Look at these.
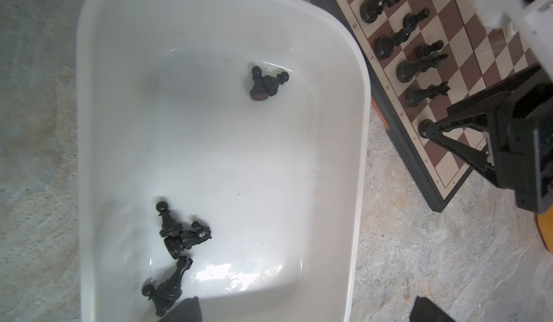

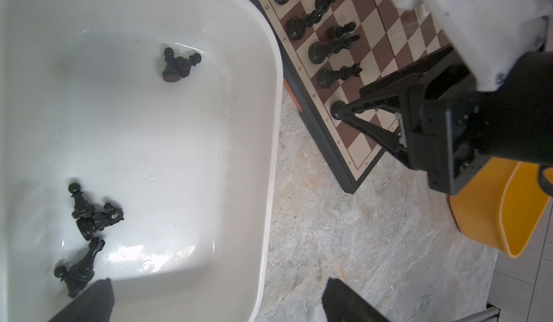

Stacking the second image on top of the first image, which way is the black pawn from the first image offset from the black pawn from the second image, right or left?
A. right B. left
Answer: A.
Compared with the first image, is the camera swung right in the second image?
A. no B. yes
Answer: B.
